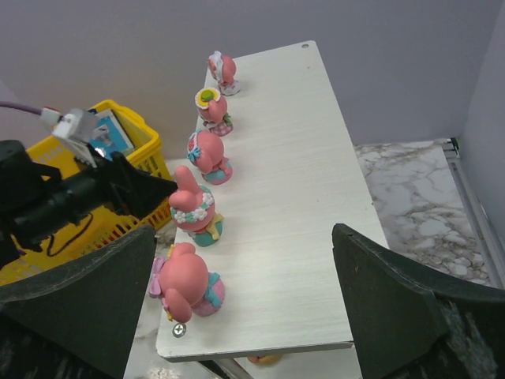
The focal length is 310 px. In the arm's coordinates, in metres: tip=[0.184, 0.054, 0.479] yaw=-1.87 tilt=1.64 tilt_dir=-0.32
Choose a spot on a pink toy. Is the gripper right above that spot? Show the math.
Pink toy: at (186, 288)
Spot straight below the gripper: (283, 326)
Offset right in the picture ≈ -0.061 m
Offset up in the picture ≈ 0.015 m
Picture right, in the arm's axes = (cos(yaw), sin(yaw)) = (cos(-1.87), sin(-1.87)) = (-0.295, -0.956)
Picture up, in the arm's axes = (-sin(yaw), cos(yaw)) = (0.956, -0.295)
Move = offset right * picture right + offset up * picture up = -0.061 * (-0.295, -0.956) + 0.015 * (0.956, -0.295) = (0.032, 0.054) m
Target = tip + move = (0.184, 0.054) + (0.032, 0.054) = (0.216, 0.108) m
Length of the move = sqrt(0.032^2 + 0.054^2) = 0.063 m
Lined up (within 0.02 m)? 0.063 >= 0.02, so no
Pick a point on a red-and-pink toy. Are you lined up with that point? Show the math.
Red-and-pink toy: at (206, 148)
Spot straight below the gripper: (283, 326)
Offset right in the picture ≈ -0.059 m
Offset up in the picture ≈ 0.169 m
Picture right, in the arm's axes = (cos(yaw), sin(yaw)) = (cos(-1.87), sin(-1.87)) = (-0.295, -0.956)
Picture up, in the arm's axes = (-sin(yaw), cos(yaw)) = (0.956, -0.295)
Move = offset right * picture right + offset up * picture up = -0.059 * (-0.295, -0.956) + 0.169 * (0.956, -0.295) = (0.179, 0.007) m
Target = tip + move = (0.184, 0.054) + (0.179, 0.007) = (0.363, 0.061) m
Length of the move = sqrt(0.179^2 + 0.007^2) = 0.179 m
Lined up (within 0.02 m)? 0.179 >= 0.02, so no
